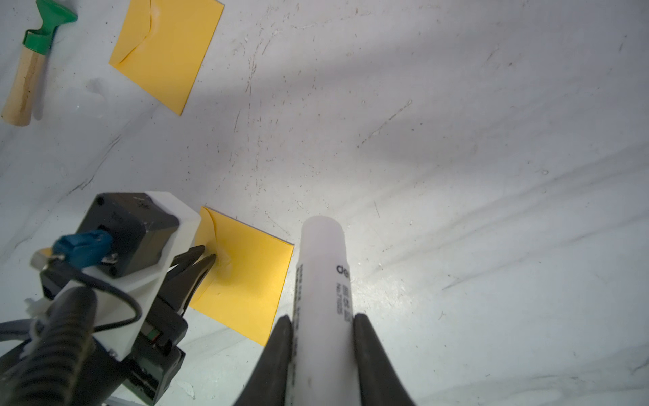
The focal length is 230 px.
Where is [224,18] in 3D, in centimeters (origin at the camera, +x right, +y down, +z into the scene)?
(-9.3, -16.2, 21.9)

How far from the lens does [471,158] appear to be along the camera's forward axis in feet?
0.583

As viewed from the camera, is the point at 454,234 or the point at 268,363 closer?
the point at 268,363

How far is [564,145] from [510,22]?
91 millimetres

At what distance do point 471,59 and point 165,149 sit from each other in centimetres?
30.0

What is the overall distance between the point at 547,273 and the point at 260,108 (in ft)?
0.883

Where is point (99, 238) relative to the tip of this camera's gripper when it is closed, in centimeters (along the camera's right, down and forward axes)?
(-10.3, -3.3, 1.0)

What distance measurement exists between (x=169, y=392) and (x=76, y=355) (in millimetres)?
306

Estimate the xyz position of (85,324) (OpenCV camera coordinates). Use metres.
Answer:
(-0.076, 0.038, 0.074)

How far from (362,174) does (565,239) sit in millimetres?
154

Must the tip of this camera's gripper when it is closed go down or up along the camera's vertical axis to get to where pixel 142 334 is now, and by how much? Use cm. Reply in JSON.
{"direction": "down", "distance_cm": 3.2}

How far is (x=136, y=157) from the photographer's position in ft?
0.860

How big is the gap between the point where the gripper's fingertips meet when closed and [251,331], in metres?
0.185

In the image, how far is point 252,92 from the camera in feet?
0.717

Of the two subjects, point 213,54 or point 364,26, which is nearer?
point 364,26

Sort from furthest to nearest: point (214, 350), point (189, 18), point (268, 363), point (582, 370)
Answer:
point (214, 350)
point (189, 18)
point (582, 370)
point (268, 363)

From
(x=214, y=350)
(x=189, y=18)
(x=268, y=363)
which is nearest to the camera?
(x=268, y=363)

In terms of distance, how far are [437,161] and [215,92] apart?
0.217 meters

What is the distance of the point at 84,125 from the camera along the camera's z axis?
0.279 meters

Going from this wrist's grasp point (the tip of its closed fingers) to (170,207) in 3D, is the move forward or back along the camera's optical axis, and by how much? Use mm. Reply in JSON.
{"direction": "forward", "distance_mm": 40}

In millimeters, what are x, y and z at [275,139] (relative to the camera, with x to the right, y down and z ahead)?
(-42, -52, 217)

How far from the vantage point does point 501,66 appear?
167 mm

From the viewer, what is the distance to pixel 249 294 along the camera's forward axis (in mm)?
240

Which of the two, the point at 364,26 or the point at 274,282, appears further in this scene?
the point at 274,282

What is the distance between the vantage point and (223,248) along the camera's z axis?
0.243 meters

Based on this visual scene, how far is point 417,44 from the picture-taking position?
0.590 ft

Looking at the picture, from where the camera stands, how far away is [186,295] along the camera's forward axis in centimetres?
18.3
